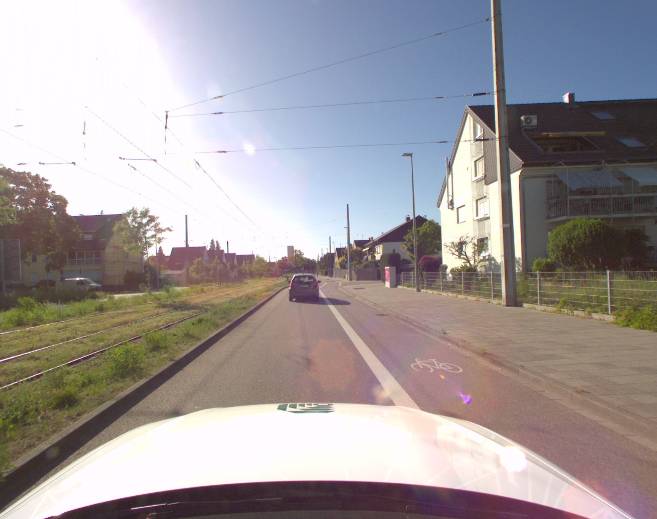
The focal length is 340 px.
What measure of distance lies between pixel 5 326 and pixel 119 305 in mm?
7441

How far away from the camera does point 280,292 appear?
27.2 meters

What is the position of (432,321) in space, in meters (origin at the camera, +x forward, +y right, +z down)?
(10.09, 2.94, 1.78)

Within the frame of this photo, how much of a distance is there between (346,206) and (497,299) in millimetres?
42929

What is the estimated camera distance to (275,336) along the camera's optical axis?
8474 millimetres

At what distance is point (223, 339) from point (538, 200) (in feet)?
65.8

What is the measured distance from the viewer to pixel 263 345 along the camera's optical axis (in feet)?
24.3

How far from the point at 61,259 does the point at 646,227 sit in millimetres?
44231

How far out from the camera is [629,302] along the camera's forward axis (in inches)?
342

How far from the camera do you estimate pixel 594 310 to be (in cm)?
940

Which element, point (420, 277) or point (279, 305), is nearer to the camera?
point (279, 305)

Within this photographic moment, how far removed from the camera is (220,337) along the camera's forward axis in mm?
8246

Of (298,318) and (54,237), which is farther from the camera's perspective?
(54,237)

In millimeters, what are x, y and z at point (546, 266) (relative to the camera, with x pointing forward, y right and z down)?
(18076, 10743, 395)

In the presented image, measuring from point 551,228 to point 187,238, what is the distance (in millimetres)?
48342

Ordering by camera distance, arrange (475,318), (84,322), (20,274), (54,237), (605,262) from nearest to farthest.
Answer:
(475,318) < (84,322) < (605,262) < (20,274) < (54,237)

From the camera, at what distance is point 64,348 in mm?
6804

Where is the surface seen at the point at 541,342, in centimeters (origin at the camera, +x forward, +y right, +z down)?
(680, 398, 157)

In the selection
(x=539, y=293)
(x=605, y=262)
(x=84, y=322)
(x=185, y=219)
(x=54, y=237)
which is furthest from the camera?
(x=185, y=219)

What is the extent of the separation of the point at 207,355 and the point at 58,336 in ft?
16.4

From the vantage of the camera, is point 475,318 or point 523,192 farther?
point 523,192

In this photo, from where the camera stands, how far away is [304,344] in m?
7.56

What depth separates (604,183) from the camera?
64.0 feet
